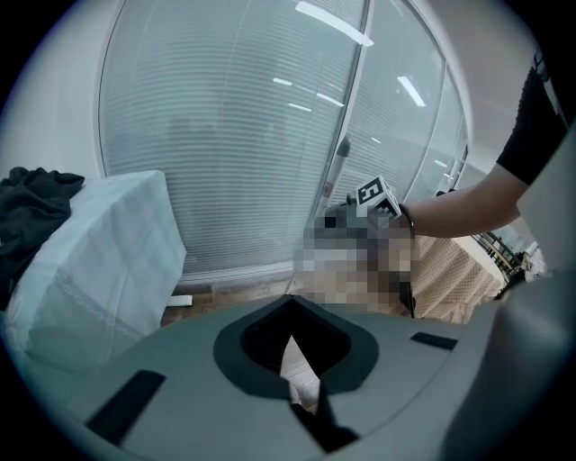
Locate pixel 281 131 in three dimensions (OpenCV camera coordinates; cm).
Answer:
(-3.6, -41.4, 50.5)

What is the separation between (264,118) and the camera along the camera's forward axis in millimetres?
449

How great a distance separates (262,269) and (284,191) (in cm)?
62.7

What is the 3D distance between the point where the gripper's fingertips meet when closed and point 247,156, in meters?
0.580

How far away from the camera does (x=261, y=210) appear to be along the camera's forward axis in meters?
0.710

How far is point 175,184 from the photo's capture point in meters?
0.463

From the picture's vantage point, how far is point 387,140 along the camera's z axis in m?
0.687

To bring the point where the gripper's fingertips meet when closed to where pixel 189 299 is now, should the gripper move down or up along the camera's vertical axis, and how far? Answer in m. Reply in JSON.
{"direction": "down", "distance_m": 0.387}

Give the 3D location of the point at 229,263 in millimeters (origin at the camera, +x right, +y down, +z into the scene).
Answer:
(-406, 230, 869)

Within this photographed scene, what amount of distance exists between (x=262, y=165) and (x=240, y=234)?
0.400 meters

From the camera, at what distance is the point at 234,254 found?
2.724 ft

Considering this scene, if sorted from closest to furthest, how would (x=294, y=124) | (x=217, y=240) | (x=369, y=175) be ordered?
(x=294, y=124) < (x=217, y=240) < (x=369, y=175)

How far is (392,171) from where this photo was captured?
871 mm

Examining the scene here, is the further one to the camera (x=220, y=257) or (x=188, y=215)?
(x=220, y=257)

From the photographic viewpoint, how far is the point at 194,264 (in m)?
0.755

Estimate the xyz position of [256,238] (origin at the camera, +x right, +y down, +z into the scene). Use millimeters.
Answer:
(-201, 52, 820)

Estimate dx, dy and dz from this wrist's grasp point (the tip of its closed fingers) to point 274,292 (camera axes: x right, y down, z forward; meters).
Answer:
(-0.114, 0.397, 0.815)

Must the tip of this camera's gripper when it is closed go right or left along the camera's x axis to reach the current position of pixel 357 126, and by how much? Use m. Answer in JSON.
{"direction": "right", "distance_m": 0.354}

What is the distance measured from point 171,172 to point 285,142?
0.500m

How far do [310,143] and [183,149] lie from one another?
0.550m

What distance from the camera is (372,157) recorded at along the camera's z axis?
2.402 feet

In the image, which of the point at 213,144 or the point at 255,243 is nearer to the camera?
the point at 213,144

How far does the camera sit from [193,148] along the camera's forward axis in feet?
1.368

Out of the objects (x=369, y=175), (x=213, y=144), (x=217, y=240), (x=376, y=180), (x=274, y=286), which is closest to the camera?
(x=376, y=180)

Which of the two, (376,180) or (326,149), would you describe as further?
(326,149)

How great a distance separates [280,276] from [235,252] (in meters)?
0.416

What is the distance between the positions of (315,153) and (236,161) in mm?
377
